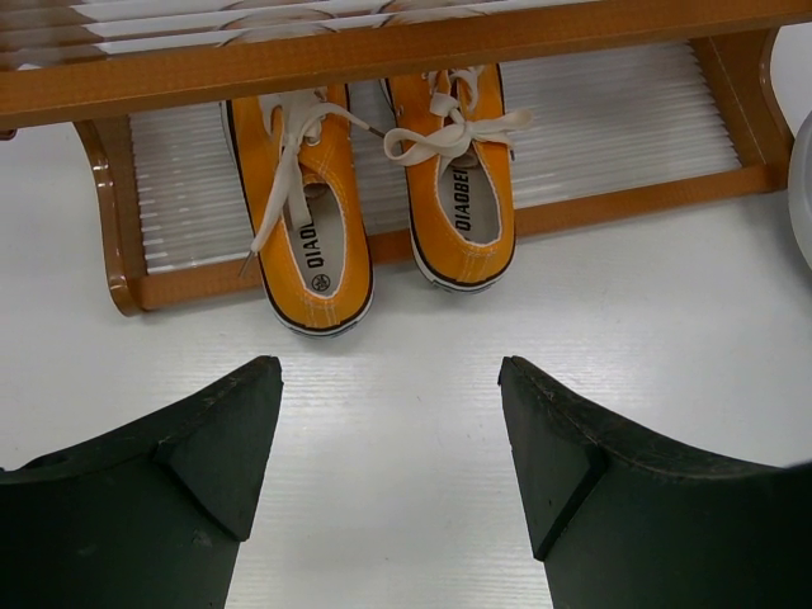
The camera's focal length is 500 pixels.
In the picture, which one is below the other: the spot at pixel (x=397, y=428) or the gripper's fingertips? the spot at pixel (x=397, y=428)
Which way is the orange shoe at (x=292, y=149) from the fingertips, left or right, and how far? 5.8 centimetres left
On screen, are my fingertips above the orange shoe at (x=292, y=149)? no
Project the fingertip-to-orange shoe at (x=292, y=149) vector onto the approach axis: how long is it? 15.9 centimetres
